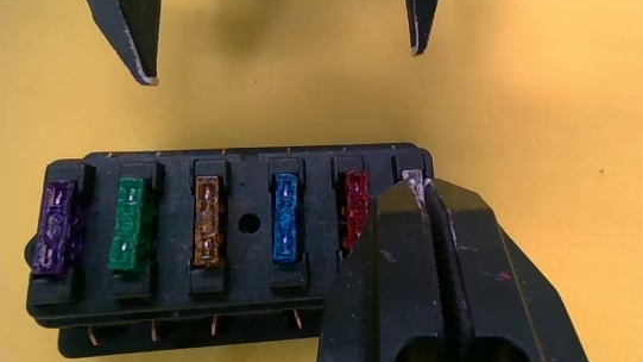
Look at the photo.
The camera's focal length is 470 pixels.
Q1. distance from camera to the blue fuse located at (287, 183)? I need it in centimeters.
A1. 10.3

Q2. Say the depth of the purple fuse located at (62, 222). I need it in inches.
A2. 3.8

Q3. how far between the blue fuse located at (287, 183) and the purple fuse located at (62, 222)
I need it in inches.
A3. 1.9

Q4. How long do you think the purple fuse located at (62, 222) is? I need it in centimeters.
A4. 2.0

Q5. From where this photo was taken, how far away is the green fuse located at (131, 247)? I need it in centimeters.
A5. 9.5

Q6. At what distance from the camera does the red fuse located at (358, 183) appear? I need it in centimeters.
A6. 10.7

